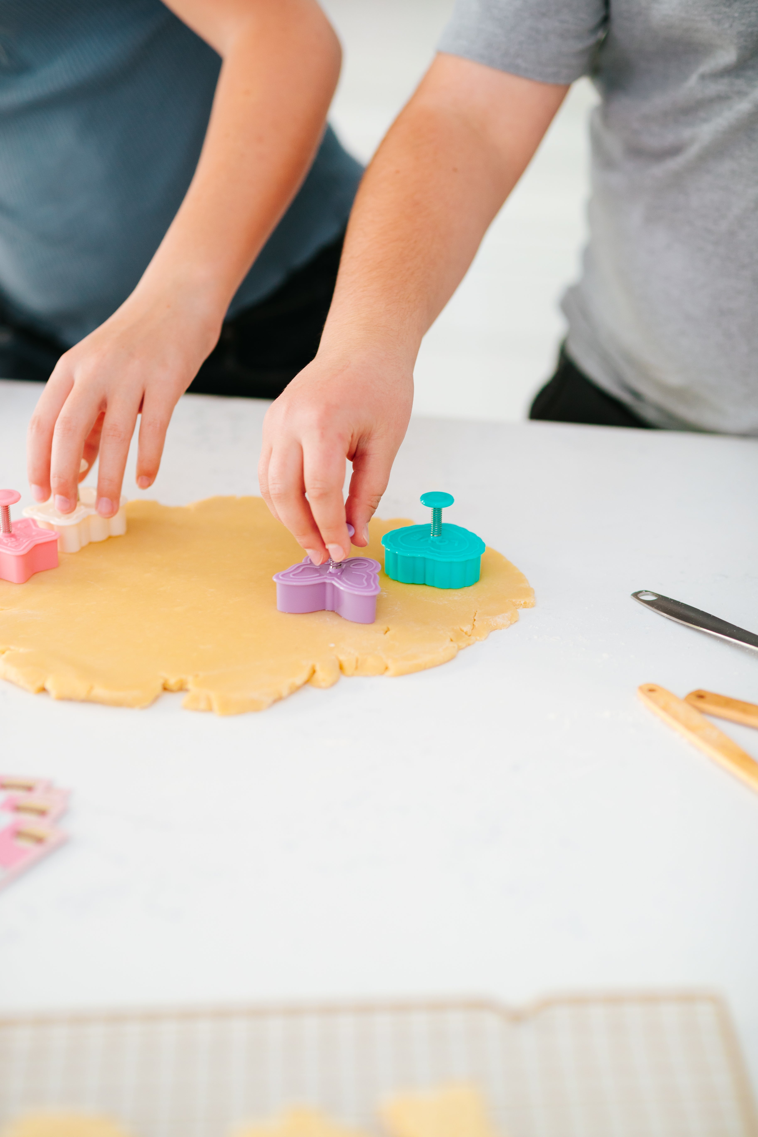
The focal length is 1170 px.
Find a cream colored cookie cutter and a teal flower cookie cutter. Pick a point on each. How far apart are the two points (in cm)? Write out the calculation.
Cream colored cookie cutter: pixel (79, 521), depth ≈ 70.6 cm
Teal flower cookie cutter: pixel (433, 550), depth ≈ 69.3 cm
Difference across the image ≈ 21.4 cm
Depth difference = 70.6 - 69.3 = 1.3 cm
Distance = sqrt(difference across the image^2 + depth difference^2) = sqrt(21.4^2 + 1.3^2) = 21.4 cm
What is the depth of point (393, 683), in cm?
61.8
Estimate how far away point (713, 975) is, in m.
0.474
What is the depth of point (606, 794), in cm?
54.8
